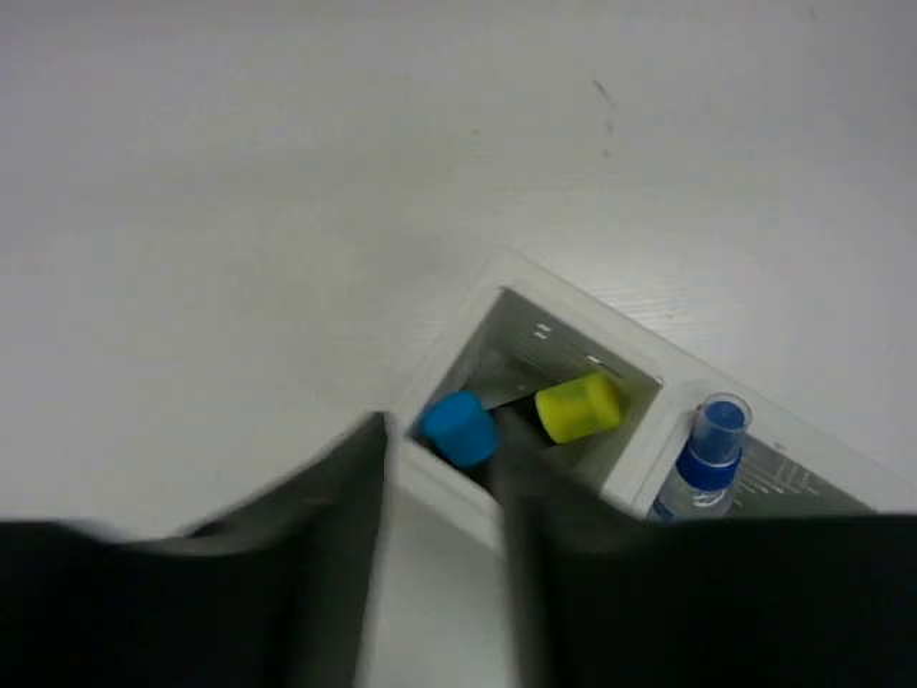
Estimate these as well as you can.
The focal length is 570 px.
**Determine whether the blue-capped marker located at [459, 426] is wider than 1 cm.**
yes

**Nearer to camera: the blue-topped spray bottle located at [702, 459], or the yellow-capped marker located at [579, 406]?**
blue-topped spray bottle

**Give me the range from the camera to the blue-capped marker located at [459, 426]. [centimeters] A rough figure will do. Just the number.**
23

